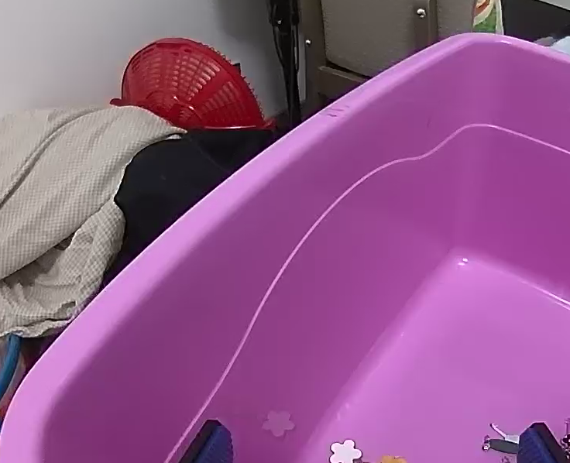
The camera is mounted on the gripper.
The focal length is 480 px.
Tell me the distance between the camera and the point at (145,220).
Its depth is about 67.2 cm.

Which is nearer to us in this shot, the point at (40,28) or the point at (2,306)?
That's the point at (2,306).

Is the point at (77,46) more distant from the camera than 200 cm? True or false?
False.

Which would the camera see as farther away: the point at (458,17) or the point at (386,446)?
The point at (458,17), by depth.

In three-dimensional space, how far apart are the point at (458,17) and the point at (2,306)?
I'd say 85.8 cm.

